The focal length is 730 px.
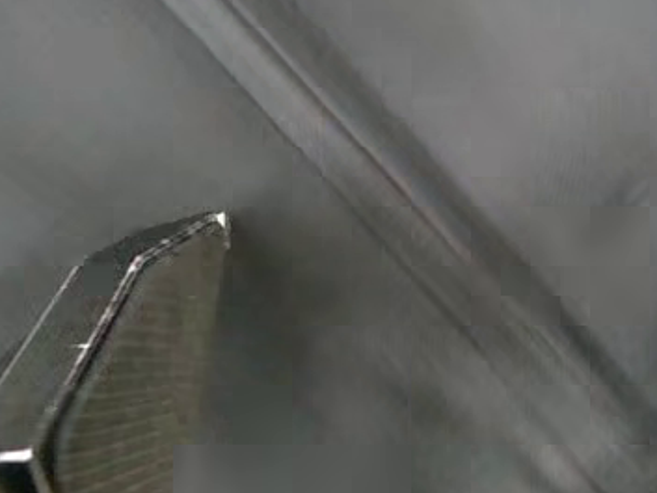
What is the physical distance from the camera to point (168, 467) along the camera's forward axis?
8.4 centimetres

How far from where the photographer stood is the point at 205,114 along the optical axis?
4.01 inches

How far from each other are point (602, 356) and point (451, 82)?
4.5 cm

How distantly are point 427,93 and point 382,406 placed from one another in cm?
4.5

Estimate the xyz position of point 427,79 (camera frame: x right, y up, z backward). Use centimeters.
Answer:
(1.4, 2.3, -10.1)

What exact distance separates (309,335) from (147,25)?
48mm

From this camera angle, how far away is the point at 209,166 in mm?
103

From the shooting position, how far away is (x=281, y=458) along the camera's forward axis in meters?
0.11

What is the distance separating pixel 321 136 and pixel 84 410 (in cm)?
5.0

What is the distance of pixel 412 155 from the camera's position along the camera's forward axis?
10.2 centimetres

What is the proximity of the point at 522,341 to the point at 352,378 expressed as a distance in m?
0.03

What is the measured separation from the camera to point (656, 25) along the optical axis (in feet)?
0.32

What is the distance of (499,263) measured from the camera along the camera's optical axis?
10.4cm

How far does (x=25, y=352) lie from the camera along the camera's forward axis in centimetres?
7.0

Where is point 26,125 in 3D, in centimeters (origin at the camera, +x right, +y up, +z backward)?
(-4.1, 1.7, -10.3)

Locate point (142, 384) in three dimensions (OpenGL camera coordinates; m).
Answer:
(-0.018, -0.013, -0.076)

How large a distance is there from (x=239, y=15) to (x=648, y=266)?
0.223 feet

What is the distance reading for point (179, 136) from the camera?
0.10m
